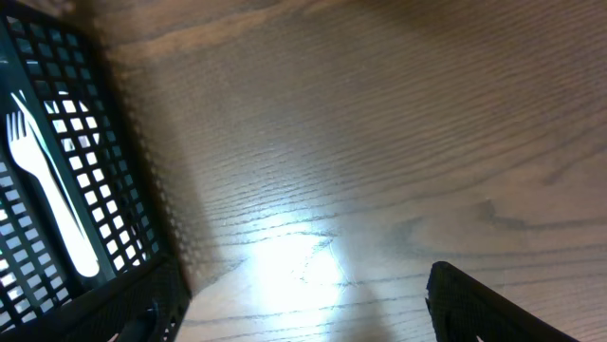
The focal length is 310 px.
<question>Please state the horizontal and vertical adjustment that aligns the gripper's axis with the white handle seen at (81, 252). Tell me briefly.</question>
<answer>Move 20.4 cm left and 11.6 cm down.</answer>
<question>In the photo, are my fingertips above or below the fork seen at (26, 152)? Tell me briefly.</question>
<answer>The fingertips appear below the fork seen at (26, 152) in the photo.</answer>
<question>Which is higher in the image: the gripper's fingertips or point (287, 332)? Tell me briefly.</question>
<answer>The gripper's fingertips are higher in the image.</answer>
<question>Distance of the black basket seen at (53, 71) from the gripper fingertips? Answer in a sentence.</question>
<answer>The distance separating the black basket seen at (53, 71) from the fingertips is 21.4 cm.</answer>
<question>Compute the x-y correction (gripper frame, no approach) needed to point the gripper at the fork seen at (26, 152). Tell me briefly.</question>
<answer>Move the gripper 23.6 cm left and 2.4 cm down.</answer>
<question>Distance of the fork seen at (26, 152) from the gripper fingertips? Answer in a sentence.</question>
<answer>The distance separating the fork seen at (26, 152) from the fingertips is 29.1 cm.</answer>
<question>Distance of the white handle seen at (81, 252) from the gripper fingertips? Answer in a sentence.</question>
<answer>The distance separating the white handle seen at (81, 252) from the fingertips is 28.0 cm.</answer>
